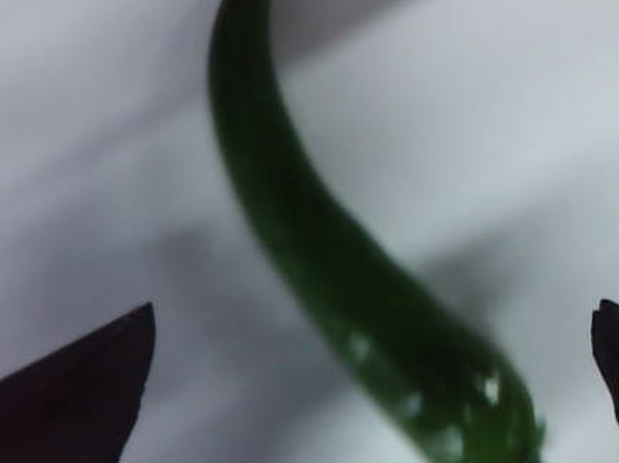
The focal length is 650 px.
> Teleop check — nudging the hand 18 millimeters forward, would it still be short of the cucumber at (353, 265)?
Yep.
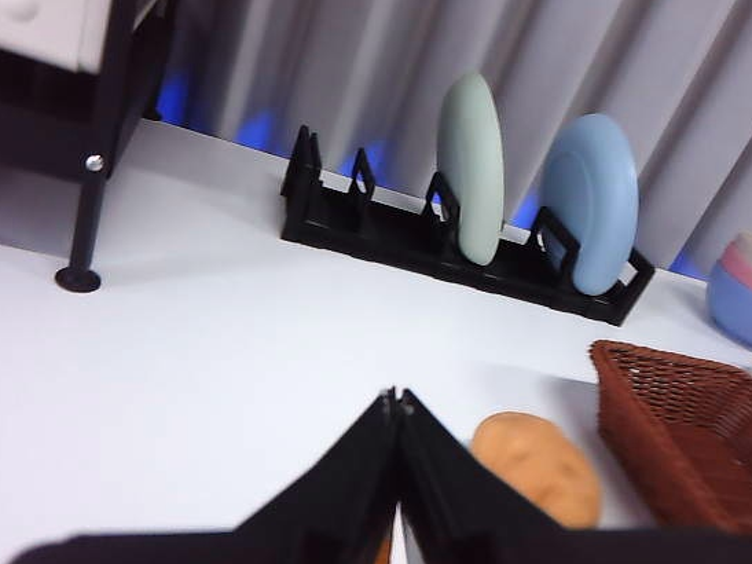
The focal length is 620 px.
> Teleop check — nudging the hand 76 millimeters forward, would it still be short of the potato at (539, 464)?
Yep.
